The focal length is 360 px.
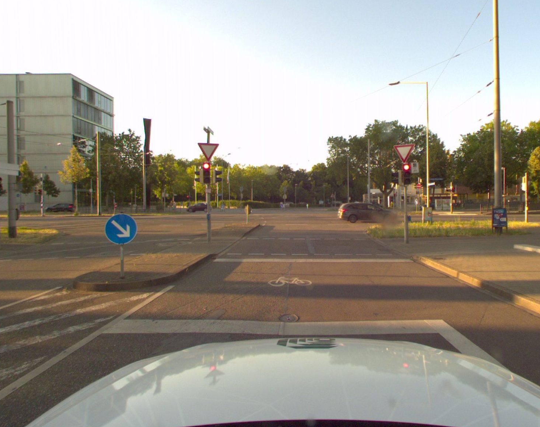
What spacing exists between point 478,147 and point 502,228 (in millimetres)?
49945

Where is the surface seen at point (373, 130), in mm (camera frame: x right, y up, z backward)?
(18539, 14474, -61152)

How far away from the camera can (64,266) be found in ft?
33.1

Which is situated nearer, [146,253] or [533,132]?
[146,253]

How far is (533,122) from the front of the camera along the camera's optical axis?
200ft

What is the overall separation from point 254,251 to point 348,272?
4580 millimetres

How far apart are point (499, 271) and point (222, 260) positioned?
6870 mm

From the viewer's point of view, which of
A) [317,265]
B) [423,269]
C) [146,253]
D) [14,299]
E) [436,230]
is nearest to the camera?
[14,299]

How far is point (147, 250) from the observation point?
12879 millimetres

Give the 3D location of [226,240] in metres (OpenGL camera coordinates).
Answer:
(-1.76, -1.10, -15.34)

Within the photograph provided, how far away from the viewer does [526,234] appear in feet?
50.4

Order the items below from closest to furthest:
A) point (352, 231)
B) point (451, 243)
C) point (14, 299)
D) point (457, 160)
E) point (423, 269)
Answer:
point (14, 299)
point (423, 269)
point (451, 243)
point (352, 231)
point (457, 160)

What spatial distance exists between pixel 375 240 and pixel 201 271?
919 centimetres

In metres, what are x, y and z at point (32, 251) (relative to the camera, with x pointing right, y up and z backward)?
(-8.84, -1.41, -14.35)

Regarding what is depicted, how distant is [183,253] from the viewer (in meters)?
10.9

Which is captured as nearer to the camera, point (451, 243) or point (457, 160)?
point (451, 243)

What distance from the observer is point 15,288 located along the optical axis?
299 inches

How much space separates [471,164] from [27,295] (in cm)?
6640

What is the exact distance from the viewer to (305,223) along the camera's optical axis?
83.0 feet

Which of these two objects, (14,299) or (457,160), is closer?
(14,299)

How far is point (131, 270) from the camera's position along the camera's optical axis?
7965mm

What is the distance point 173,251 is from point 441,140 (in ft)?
186

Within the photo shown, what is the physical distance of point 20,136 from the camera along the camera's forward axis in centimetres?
7302
